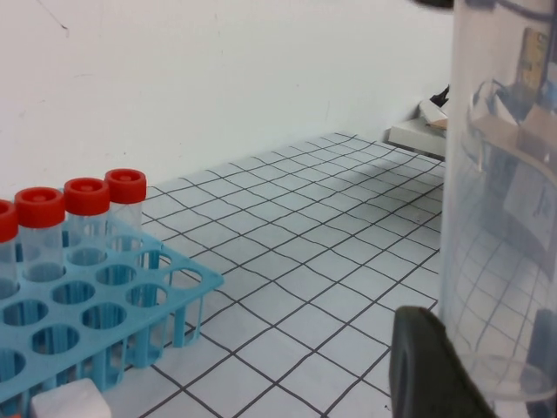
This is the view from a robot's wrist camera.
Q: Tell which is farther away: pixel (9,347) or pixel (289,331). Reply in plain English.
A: Of the two, pixel (9,347) and pixel (289,331), the farther is pixel (289,331).
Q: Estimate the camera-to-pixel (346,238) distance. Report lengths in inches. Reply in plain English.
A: From the viewpoint of this photo, pixel (346,238) is 24.4 in away.
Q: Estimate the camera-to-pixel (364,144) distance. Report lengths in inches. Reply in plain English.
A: From the viewpoint of this photo, pixel (364,144) is 41.6 in away.
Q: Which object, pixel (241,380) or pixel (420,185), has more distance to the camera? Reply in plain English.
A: Between pixel (241,380) and pixel (420,185), the greater distance from the camera belongs to pixel (420,185).
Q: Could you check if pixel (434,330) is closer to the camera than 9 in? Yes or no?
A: yes
